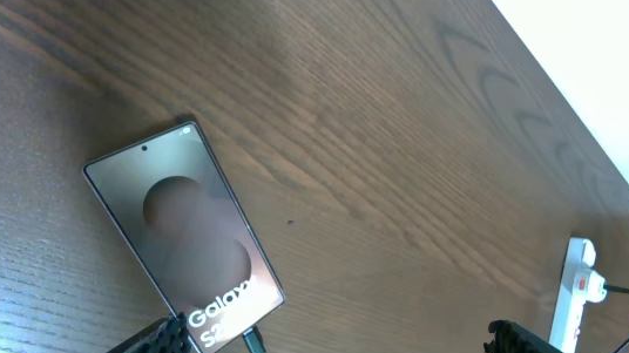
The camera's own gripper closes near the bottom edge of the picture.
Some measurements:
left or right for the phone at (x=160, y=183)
left
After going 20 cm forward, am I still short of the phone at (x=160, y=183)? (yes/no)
no
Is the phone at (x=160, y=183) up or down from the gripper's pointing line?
down
